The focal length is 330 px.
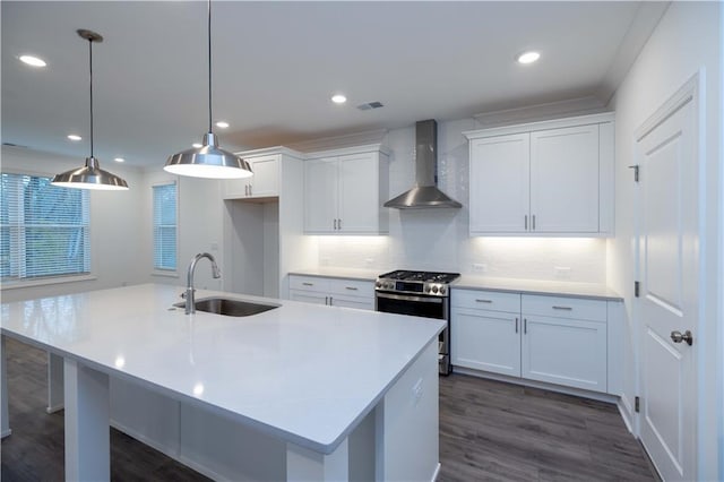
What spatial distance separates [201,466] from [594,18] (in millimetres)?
3416

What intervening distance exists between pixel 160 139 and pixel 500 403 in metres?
5.04

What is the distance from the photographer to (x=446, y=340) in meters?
3.25

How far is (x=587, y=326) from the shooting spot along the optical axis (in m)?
2.75

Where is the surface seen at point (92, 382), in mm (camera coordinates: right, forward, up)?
(-1319, 1632, -694)

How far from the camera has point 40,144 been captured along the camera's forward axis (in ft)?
15.4

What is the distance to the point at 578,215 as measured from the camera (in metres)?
2.96

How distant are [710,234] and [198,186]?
6.09 m

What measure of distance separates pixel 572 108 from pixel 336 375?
11.1ft

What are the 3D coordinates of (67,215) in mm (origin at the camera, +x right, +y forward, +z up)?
(-4844, 5488, 418)

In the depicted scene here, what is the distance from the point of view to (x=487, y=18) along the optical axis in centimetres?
195

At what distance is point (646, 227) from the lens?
209 centimetres

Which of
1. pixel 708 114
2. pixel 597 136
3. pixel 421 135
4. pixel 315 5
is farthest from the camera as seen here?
pixel 421 135

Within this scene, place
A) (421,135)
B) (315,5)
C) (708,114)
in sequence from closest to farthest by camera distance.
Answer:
(708,114), (315,5), (421,135)

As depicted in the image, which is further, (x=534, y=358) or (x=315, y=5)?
(x=534, y=358)

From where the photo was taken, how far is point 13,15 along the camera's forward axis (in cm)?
190

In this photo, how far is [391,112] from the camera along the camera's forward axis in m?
3.52

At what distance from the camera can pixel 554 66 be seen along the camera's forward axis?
99.2 inches

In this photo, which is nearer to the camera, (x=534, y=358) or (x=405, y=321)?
(x=405, y=321)

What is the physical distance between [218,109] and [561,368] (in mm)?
4033

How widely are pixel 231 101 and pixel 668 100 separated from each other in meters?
3.25

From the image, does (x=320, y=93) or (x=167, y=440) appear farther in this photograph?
(x=320, y=93)

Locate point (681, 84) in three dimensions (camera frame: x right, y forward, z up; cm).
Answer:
(155, 162, 76)
